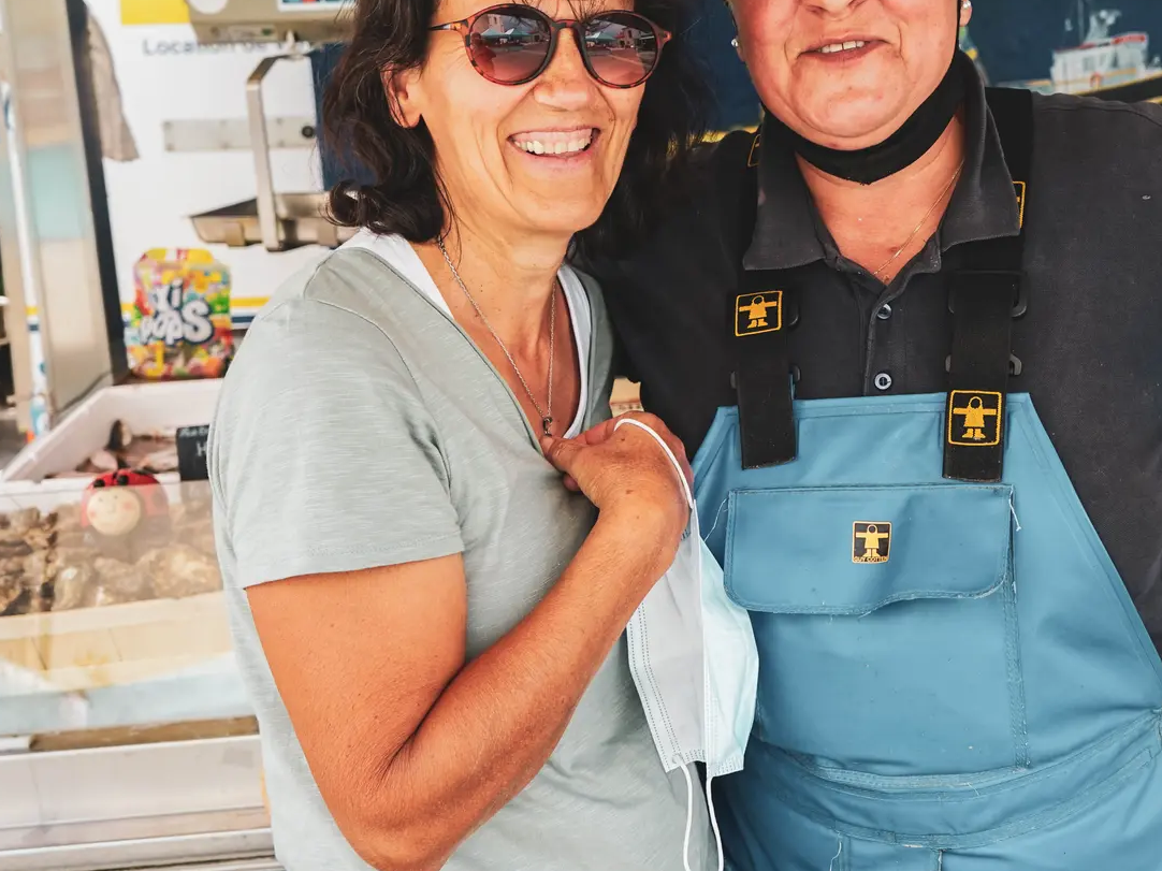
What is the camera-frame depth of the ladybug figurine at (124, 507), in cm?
236.7
